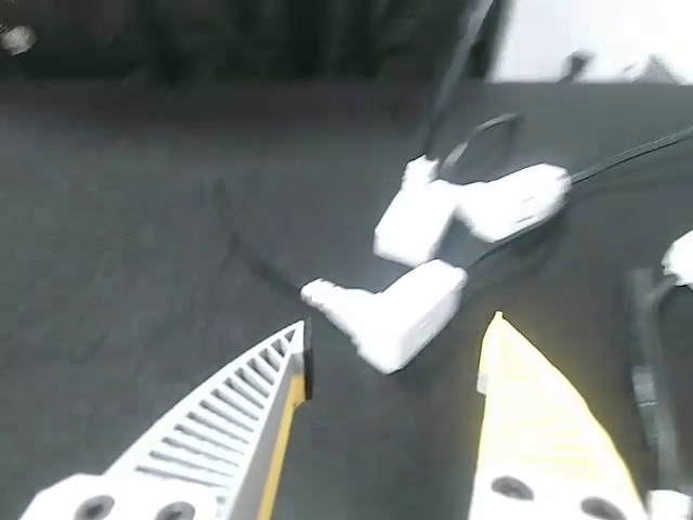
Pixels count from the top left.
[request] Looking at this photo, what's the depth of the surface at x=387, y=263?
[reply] 10.6 inches
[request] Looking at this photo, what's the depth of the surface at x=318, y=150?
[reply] 13.6 inches
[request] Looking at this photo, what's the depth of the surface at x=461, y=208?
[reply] 11.3 inches
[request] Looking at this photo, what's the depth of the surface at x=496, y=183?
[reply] 11.2 inches
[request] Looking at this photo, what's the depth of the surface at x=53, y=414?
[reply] 8.4 inches
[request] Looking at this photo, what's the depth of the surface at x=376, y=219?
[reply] 11.6 inches
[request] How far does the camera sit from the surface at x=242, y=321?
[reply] 9.6 inches
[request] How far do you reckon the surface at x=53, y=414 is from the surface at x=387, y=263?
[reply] 6.8 inches
